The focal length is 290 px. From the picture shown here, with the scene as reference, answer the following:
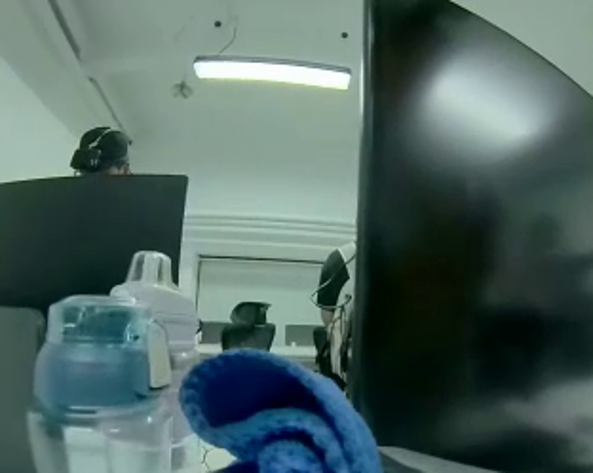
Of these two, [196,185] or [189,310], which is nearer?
[189,310]

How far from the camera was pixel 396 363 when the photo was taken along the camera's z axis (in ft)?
0.37

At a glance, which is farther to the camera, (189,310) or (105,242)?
(105,242)

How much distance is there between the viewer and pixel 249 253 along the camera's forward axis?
11.294 ft

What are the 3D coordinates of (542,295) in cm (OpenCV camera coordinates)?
(14.2, 2.7, 12.8)

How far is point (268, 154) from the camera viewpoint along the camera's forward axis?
3513mm

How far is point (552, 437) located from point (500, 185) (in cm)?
16.4

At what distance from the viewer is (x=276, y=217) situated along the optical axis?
307.5cm

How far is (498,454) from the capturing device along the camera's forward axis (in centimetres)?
10.3

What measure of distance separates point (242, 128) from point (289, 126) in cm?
54.6

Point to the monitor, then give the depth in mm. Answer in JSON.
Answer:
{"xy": [517, 304], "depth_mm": 124}

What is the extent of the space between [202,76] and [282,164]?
148.6 cm

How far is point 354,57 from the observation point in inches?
100.88

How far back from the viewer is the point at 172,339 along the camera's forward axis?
0.650 feet

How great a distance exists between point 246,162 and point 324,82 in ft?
5.04

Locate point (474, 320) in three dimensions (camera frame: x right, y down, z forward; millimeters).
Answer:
(87, 38, 119)

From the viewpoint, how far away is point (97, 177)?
430 millimetres

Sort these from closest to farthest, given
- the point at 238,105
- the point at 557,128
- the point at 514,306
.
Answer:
1. the point at 514,306
2. the point at 557,128
3. the point at 238,105
